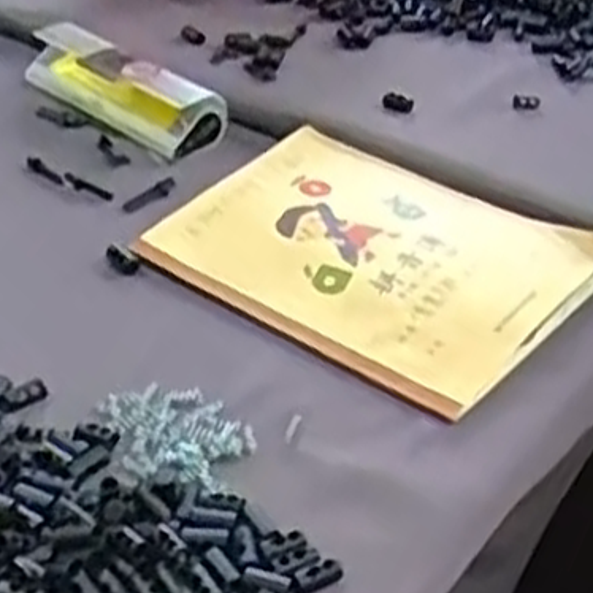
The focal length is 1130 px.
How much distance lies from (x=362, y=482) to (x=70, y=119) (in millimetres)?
371

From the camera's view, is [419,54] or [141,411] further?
[419,54]

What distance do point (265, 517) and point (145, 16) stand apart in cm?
49.0

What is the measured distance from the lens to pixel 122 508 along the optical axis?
17.64 inches

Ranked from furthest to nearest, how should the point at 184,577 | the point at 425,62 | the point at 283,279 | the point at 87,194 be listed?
the point at 425,62
the point at 87,194
the point at 283,279
the point at 184,577

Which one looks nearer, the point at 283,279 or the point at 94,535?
the point at 94,535

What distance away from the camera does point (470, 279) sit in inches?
22.10

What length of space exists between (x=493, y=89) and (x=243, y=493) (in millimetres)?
347

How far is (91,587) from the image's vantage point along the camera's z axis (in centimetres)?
42.4

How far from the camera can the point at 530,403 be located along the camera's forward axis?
50.5 centimetres

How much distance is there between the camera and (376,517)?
450mm

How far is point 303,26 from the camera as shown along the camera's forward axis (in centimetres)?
79.8

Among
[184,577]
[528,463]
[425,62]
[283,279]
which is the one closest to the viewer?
[184,577]

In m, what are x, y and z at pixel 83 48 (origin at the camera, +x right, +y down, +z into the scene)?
(-0.139, -0.163, 0.747)

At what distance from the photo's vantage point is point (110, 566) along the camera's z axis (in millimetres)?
431

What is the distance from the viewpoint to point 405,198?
0.618 meters

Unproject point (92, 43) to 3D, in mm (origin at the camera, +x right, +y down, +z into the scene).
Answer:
(-133, -166, 748)

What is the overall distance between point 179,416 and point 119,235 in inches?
6.55

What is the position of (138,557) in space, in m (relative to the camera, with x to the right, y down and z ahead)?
(-0.059, 0.098, 0.433)

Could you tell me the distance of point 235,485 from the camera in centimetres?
47.0

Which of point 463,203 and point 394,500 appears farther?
point 463,203

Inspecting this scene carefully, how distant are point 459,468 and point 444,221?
16.8cm

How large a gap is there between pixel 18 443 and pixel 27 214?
209mm
